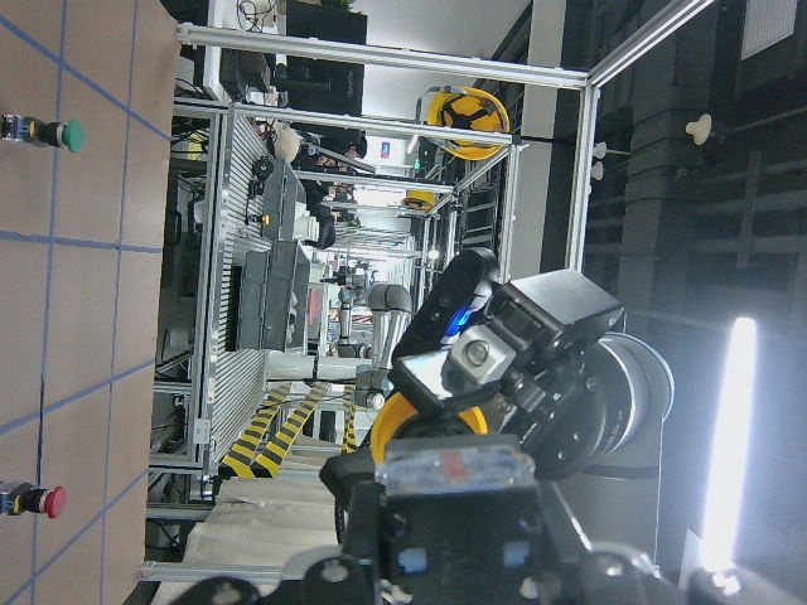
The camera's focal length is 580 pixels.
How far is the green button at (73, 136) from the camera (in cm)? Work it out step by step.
Actual span ≈ 3.7 cm
Opposite edges: (73, 120), (73, 151)
Apparent span = 151 − 120 = 31 px
Depth = focal length × actual span ÷ apparent span = 580 × 3.7 ÷ 31 = 69.2 cm
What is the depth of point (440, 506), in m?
0.122
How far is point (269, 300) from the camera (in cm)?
209.3
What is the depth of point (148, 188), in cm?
114.5
